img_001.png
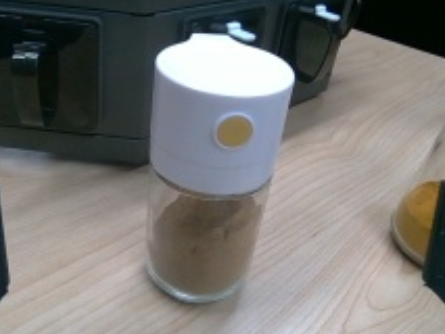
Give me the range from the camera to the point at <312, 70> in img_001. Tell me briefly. About 503 mm from the camera.
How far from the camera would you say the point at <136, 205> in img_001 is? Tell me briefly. Somewhere near 367 mm.
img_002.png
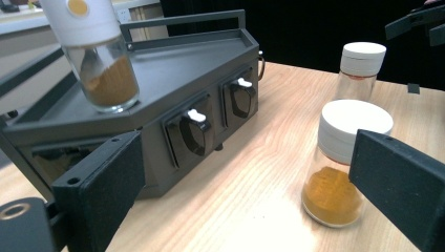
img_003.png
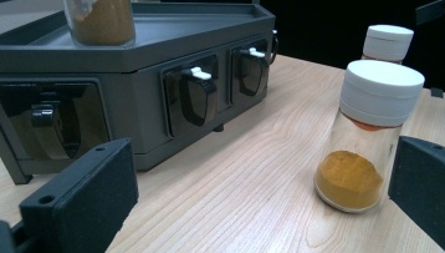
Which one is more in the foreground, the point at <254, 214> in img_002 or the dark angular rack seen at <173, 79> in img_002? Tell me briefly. The point at <254, 214> in img_002 is closer.
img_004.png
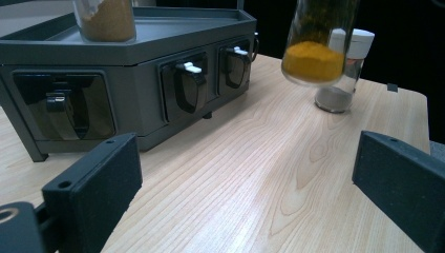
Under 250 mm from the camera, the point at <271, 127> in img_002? No.
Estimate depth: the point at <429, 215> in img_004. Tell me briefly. Somewhere near 72 mm.
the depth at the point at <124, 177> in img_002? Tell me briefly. Maybe 83 mm.
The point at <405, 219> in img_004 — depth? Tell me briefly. Roughly 80 mm from the viewpoint.
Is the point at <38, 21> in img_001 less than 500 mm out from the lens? Yes.
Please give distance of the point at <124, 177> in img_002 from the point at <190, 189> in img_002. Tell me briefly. Looks like 251 mm.
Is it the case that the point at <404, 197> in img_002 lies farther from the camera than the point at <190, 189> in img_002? No.
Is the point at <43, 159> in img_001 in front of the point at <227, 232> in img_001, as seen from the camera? No.
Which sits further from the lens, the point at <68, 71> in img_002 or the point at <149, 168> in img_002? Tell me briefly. The point at <68, 71> in img_002 is further away.
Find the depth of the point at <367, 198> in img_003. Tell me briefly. Depth: 249 mm.
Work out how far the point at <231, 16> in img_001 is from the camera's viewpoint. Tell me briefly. About 402 mm from the camera.
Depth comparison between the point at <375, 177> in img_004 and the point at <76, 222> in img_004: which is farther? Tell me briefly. My answer is the point at <375, 177> in img_004.
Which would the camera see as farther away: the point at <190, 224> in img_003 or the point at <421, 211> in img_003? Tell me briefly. I'd go with the point at <190, 224> in img_003.
